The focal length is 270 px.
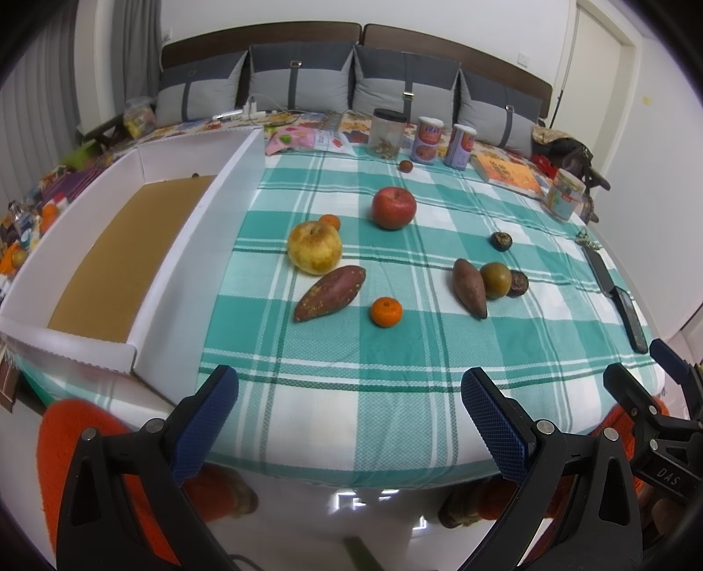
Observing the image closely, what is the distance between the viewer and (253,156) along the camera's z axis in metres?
0.399

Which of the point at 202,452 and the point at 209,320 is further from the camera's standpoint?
the point at 209,320

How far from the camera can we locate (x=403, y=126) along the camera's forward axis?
1.833 feet

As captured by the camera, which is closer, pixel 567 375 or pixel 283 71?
pixel 567 375

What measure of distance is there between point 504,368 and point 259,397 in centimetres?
26.4

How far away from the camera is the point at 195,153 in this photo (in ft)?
1.454

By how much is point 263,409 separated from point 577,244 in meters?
0.725

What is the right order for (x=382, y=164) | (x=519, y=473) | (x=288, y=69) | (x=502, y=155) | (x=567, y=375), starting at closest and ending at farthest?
(x=519, y=473) < (x=567, y=375) < (x=382, y=164) < (x=288, y=69) < (x=502, y=155)

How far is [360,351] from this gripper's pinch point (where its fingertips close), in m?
0.140

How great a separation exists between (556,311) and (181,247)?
49.3cm

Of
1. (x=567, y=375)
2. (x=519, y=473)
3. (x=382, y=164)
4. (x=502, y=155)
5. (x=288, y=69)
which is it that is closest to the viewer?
(x=519, y=473)

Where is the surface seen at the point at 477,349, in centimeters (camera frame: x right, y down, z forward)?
(14.7, 6.7, 28.0)

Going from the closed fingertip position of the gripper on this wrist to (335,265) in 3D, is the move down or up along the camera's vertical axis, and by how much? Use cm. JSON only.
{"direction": "up", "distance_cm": 6.5}

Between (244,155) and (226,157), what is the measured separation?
162 mm

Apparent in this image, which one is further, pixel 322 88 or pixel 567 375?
pixel 322 88

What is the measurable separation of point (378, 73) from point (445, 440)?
1506mm

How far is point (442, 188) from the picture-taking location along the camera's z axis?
536 millimetres

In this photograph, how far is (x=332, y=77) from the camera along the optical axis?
1065 mm

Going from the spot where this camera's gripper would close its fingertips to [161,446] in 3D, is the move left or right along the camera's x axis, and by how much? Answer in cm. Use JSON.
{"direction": "left", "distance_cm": 5.4}

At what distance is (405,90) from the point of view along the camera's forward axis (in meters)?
1.092

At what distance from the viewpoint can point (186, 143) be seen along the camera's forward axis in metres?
0.425

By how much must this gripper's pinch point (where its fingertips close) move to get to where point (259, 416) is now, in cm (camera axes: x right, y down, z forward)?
(-7.8, 7.7, 8.3)

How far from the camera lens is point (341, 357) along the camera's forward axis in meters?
0.262

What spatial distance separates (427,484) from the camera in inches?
8.48

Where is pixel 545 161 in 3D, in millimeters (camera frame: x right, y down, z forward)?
(1115, -729, 1095)

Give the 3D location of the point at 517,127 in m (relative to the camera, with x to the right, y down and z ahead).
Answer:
(0.976, -0.938, 1.121)

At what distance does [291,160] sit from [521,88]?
5.437 ft
